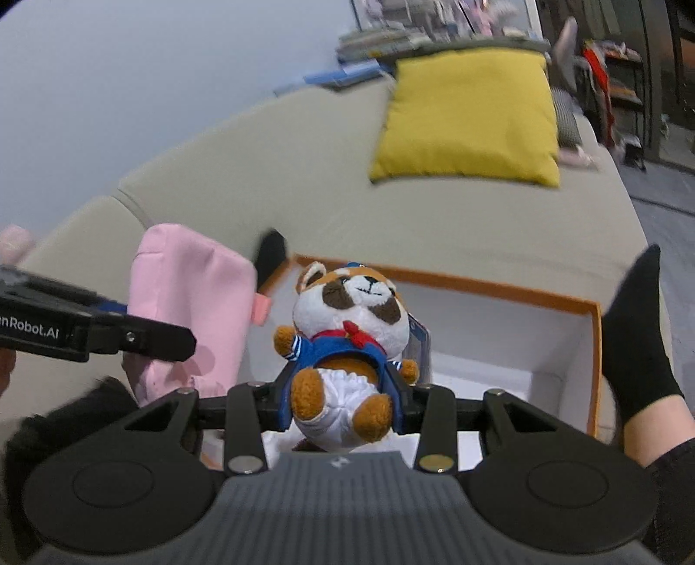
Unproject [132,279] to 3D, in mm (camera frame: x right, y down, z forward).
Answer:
(-127, -8, 168)

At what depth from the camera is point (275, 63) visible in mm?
770

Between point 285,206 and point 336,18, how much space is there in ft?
3.074

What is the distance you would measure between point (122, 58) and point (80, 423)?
70.8cm

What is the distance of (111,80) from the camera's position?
1.461 ft

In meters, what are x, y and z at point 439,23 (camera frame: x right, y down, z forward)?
(0.459, -1.260, 1.081)

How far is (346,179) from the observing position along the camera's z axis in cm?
69.8

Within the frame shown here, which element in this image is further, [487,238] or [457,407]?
[487,238]

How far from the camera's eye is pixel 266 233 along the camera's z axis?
541 mm

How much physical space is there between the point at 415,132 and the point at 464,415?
29.02 inches

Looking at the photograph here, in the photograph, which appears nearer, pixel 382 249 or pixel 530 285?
pixel 530 285

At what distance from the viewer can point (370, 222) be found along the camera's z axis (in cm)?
61.0

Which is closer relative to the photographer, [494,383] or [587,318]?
[587,318]

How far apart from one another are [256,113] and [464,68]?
1.716 feet

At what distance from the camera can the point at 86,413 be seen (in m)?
0.263

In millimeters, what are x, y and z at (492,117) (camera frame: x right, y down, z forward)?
(331, -384, 583)

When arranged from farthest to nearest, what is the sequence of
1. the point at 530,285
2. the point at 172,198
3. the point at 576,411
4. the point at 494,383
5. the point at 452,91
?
the point at 452,91 → the point at 172,198 → the point at 530,285 → the point at 494,383 → the point at 576,411

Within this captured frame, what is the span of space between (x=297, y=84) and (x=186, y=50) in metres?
0.349

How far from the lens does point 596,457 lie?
0.151 ft

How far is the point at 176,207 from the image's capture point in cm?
44.6

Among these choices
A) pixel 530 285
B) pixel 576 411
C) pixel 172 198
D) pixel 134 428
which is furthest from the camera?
pixel 172 198

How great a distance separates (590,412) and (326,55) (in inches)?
47.55

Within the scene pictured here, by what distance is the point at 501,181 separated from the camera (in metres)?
0.590
